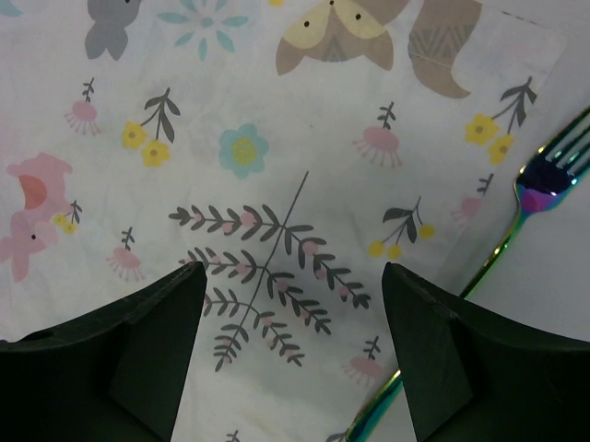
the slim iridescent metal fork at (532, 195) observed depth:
6.7 in.
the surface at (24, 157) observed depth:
8.0 in.
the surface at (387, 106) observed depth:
6.9 in.
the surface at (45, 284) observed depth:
8.2 in.
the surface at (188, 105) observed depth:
7.4 in.
